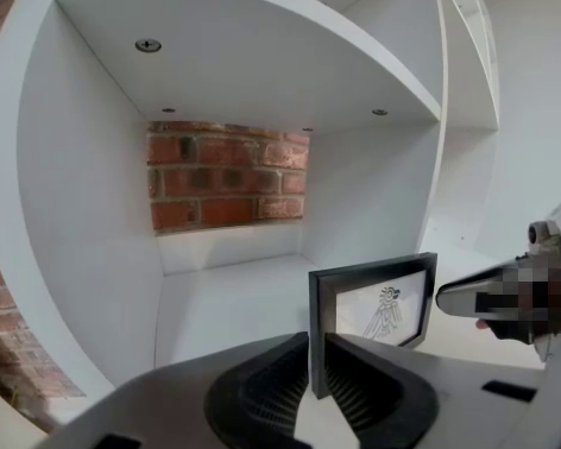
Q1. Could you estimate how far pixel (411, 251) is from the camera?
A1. It's 15.3 cm away.

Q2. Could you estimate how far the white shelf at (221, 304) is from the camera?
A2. It's 21.6 cm away.

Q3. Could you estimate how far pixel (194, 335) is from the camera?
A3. It's 16.5 cm away.

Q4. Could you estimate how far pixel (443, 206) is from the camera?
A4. It's 59.5 cm away.

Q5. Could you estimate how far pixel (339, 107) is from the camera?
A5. It's 15.7 cm away.

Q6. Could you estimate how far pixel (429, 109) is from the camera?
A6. It's 10.6 cm away.

